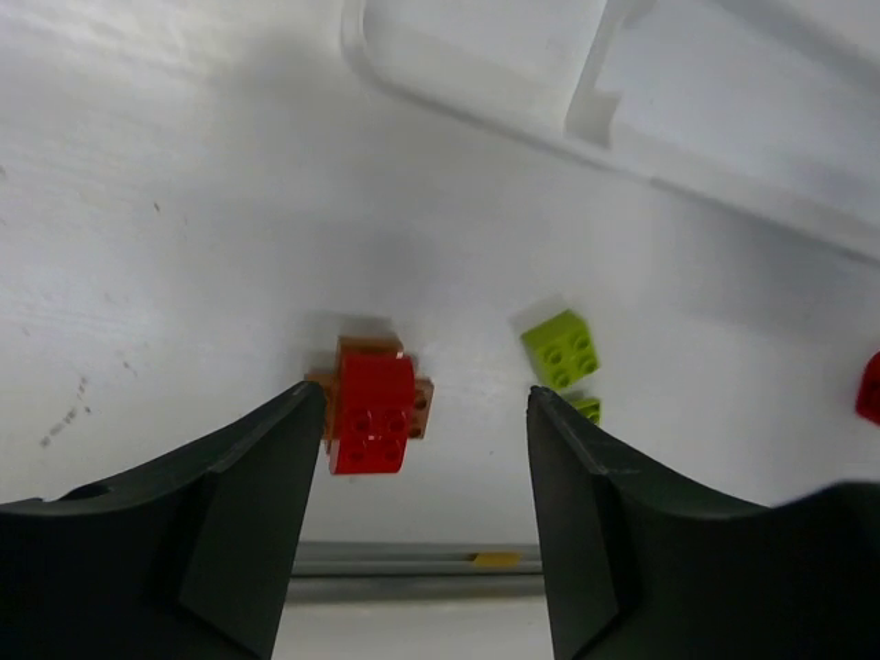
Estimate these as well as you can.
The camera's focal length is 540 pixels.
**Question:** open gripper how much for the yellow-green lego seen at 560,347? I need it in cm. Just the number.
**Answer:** 3.3

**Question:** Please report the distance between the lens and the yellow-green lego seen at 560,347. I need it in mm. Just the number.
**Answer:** 282

